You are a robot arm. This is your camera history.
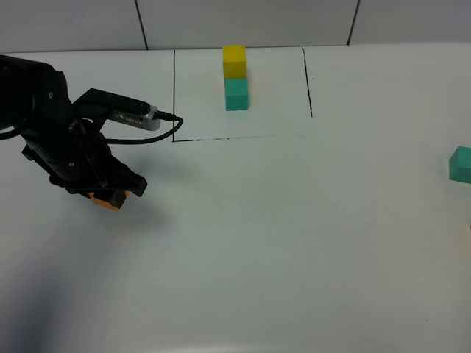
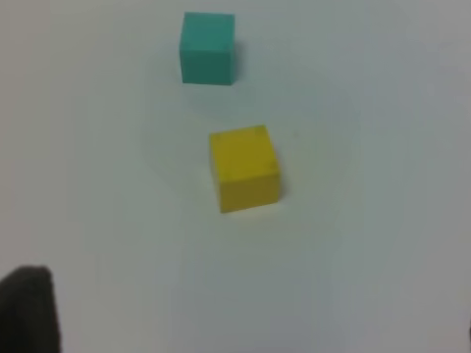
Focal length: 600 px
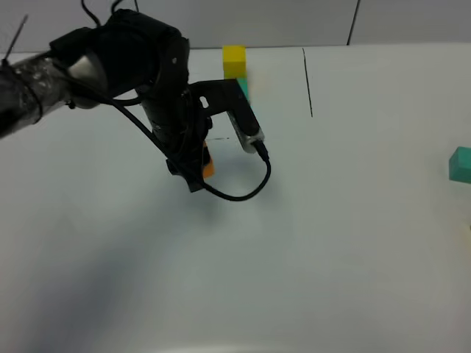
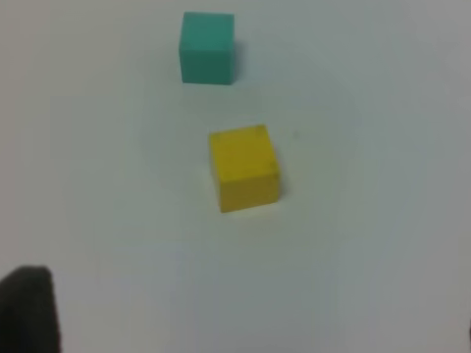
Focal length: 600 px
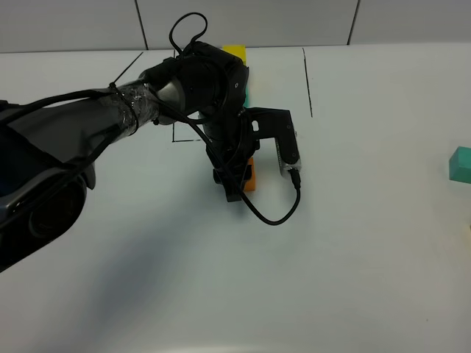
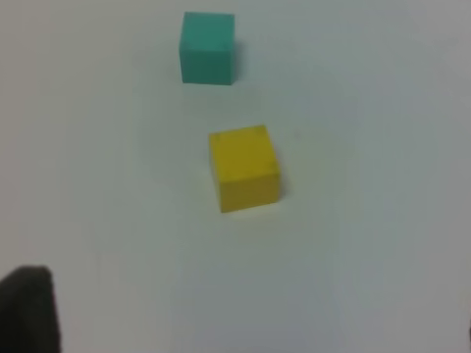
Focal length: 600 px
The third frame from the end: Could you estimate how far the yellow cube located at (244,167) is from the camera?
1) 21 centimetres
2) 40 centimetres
2
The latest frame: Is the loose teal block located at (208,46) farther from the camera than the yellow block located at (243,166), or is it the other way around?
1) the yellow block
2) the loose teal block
2
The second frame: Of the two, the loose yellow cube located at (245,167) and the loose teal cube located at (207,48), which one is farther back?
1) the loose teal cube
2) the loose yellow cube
1
